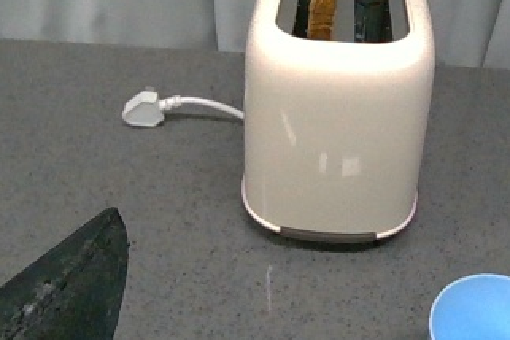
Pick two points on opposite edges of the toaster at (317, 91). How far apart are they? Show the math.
Physical span ~ 12.3 cm
Opposite edges: (245, 89), (430, 95)
Span in the image = sqrt((430 - 245)**2 + (95 - 89)**2) = 185 px
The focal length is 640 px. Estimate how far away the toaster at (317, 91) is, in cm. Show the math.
Depth = focal length * physical span / span in the image = 640 * 12.3 / 185 = 42.6 cm
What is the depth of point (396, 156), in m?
0.434
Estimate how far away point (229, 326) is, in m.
0.416
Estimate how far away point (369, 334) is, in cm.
41.9
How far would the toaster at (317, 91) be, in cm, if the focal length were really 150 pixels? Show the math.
Depth = focal length * physical span / span in the image = 150 * 12.3 / 185 = 10.0 cm
